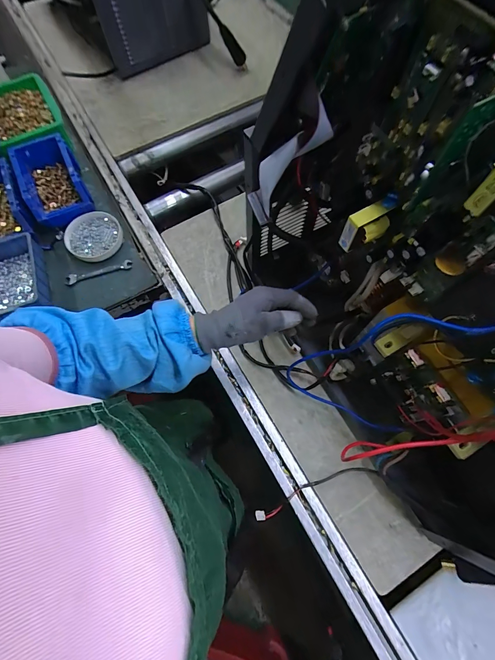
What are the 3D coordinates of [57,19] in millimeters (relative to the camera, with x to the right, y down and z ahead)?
(-509, -830, 834)

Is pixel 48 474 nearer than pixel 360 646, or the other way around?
pixel 48 474

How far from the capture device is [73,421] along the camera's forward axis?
206 mm

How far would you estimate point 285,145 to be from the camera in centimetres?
30.5

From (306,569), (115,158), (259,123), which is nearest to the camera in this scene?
(259,123)

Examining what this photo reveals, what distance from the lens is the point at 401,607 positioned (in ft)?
1.383

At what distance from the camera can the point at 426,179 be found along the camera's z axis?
23.0 cm

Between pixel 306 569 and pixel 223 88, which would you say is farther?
pixel 306 569

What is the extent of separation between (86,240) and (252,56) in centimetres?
68.6

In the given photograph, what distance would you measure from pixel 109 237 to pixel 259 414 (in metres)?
0.439

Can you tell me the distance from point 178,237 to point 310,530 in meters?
0.567

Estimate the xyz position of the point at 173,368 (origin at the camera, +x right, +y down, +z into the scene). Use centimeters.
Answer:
(-8.8, 4.6, 36.8)

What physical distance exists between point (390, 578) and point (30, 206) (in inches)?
33.00

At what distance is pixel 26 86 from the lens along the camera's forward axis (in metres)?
0.650

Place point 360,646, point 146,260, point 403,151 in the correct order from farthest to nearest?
point 360,646 → point 146,260 → point 403,151

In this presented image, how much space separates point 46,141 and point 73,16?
0.444 meters

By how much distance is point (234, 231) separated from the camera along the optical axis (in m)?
0.622

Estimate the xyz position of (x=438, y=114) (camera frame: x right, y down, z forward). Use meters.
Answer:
(0.144, -0.162, 0.235)

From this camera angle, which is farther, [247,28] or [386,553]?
[247,28]

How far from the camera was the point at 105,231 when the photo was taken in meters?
0.614

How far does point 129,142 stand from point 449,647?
1.123 metres

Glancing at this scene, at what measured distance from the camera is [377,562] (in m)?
0.439

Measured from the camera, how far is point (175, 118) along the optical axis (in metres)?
0.792
